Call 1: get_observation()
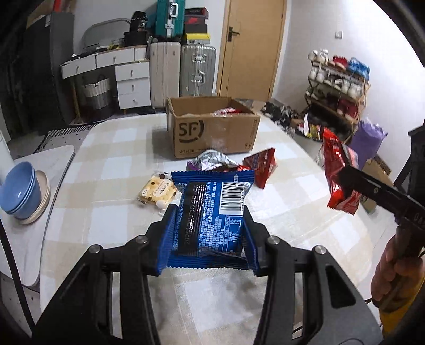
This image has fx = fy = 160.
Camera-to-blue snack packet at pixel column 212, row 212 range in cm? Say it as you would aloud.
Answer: eleven centimetres
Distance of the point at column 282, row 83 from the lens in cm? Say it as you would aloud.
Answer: two hundred fifty-four centimetres
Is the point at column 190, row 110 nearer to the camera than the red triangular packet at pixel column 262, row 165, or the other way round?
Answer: the red triangular packet at pixel column 262, row 165
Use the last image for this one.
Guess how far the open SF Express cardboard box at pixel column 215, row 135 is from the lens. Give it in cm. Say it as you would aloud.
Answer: forty-one centimetres
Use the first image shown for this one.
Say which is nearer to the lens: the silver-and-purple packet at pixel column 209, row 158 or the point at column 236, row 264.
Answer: the point at column 236, row 264
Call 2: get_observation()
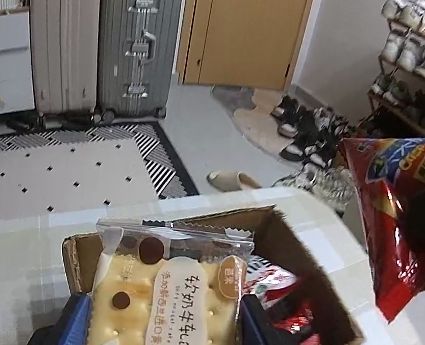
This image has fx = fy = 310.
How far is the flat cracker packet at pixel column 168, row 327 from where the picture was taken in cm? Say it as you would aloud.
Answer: ten centimetres
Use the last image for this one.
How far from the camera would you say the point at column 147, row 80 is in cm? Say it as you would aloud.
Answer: one hundred sixty-four centimetres
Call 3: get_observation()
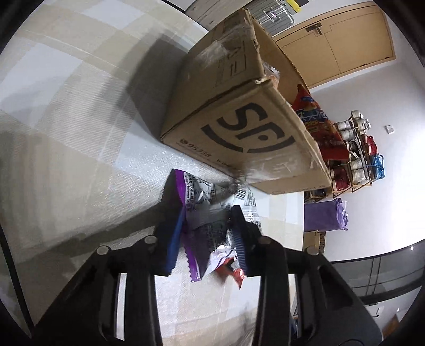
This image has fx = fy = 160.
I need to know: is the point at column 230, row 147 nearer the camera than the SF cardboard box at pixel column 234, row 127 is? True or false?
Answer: false
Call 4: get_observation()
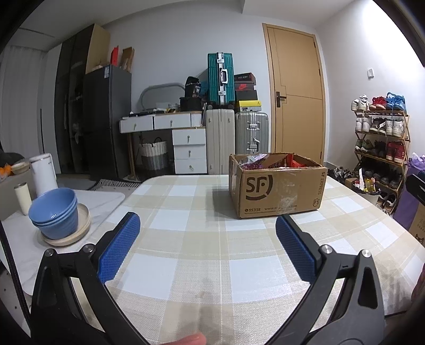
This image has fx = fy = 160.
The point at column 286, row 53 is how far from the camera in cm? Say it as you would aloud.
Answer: one hundred eighty-nine centimetres
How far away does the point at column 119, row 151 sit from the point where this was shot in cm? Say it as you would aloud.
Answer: one hundred eighty-seven centimetres
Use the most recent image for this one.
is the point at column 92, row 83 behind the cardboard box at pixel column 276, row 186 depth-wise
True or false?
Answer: true
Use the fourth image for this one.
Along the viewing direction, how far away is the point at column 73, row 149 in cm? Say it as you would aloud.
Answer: one hundred ninety-seven centimetres
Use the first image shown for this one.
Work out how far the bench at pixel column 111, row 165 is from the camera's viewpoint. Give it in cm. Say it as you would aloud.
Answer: thirty-eight centimetres
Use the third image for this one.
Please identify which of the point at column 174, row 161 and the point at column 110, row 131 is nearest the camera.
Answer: the point at column 110, row 131
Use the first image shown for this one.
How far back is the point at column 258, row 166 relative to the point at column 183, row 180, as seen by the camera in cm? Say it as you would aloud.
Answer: twenty-five centimetres
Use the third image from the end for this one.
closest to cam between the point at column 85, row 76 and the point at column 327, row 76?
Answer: the point at column 85, row 76
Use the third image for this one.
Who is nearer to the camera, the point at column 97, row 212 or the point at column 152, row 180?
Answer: the point at column 97, row 212
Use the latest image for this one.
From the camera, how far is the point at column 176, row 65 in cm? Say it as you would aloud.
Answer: two hundred one centimetres
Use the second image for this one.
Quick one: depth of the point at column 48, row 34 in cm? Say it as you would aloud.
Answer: one hundred twenty-eight centimetres
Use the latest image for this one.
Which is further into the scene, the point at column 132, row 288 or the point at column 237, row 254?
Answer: the point at column 237, row 254
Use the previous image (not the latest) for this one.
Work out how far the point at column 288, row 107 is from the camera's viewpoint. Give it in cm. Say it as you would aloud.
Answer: eight centimetres
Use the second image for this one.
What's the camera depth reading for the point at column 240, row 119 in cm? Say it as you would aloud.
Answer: two hundred twenty-one centimetres
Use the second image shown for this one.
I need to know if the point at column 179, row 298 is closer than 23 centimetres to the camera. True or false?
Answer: true
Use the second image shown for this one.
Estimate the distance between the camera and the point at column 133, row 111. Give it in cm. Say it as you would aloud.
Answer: one hundred seventy-two centimetres
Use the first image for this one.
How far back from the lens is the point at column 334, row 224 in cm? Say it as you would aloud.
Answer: twenty-nine centimetres
